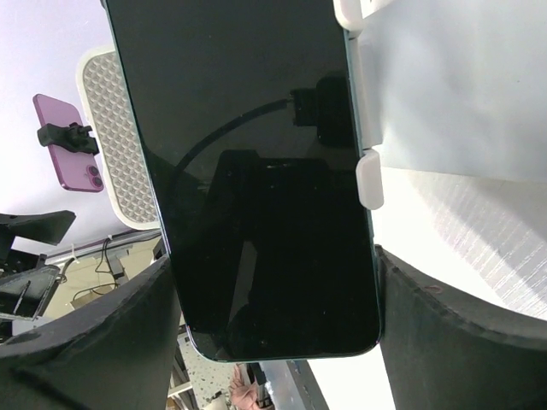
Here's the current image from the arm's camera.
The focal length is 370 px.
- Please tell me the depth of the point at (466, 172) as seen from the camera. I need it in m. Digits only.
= 0.135
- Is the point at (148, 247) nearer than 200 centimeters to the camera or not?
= yes
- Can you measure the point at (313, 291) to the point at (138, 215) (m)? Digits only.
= 0.069
